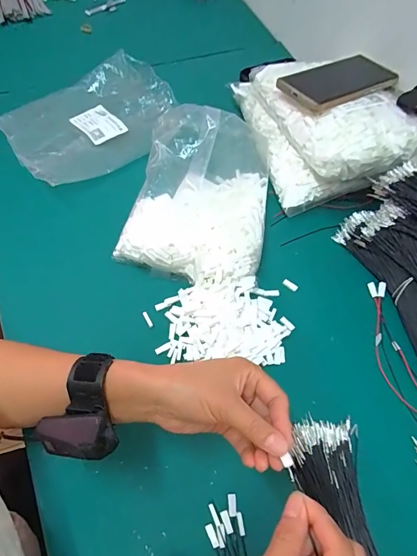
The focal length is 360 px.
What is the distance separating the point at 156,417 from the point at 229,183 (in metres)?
0.363

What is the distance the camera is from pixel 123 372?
0.294 m

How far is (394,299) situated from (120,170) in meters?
0.414

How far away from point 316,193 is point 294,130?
88mm

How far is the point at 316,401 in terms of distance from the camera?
0.405 meters

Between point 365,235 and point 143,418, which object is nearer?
point 143,418

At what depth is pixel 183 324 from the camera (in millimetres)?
422

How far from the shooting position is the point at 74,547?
29.8 centimetres

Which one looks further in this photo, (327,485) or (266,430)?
(327,485)

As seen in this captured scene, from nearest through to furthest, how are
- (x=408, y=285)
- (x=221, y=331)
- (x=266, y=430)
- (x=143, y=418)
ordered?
(x=266, y=430) → (x=143, y=418) → (x=221, y=331) → (x=408, y=285)

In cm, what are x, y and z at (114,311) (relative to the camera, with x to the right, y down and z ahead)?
(-18.4, 6.6, 68.6)

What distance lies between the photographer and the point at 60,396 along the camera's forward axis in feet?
1.046

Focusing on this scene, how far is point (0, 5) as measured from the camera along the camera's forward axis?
70.3cm

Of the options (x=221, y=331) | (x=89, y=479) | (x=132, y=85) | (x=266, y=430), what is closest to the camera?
(x=266, y=430)

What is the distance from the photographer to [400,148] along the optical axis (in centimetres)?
49.8

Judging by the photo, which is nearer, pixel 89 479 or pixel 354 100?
pixel 89 479

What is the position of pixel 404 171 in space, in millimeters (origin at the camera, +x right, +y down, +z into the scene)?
(228, -123, 456)

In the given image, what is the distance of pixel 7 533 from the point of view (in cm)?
26.5

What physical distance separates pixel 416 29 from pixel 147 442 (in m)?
1.871

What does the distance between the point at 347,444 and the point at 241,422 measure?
0.176 meters

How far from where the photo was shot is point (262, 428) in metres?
0.262

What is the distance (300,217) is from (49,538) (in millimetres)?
490

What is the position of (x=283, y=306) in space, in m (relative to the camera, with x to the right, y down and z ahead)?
(0.093, 0.038, 0.457)
